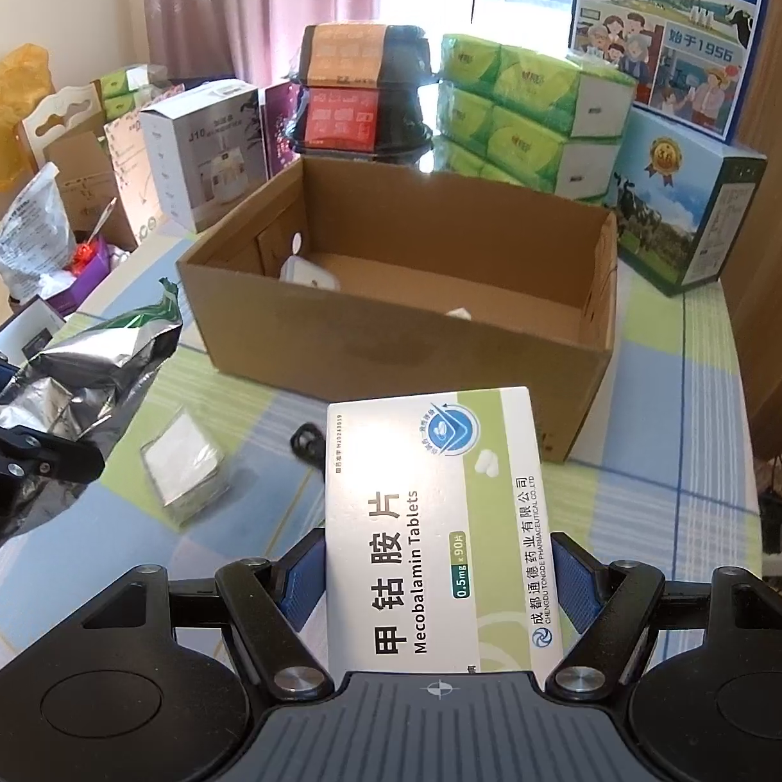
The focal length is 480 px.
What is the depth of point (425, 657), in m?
0.116
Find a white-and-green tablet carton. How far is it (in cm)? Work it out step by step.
Position in the image: (438, 538)
Endpoints: (326, 543), (549, 535)
Span in pixels = √((549 − 326)² + (543 − 535)²) = 223 px
Physical span ≈ 6.3 cm
Depth = focal length × physical span ÷ span in pixels = 480 × 6.3 ÷ 223 = 13.6 cm
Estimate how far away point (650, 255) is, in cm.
53.7
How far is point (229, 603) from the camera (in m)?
0.077
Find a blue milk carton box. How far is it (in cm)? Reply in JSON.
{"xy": [680, 194], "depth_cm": 45.4}
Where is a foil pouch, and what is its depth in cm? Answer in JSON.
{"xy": [81, 388], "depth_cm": 17.0}
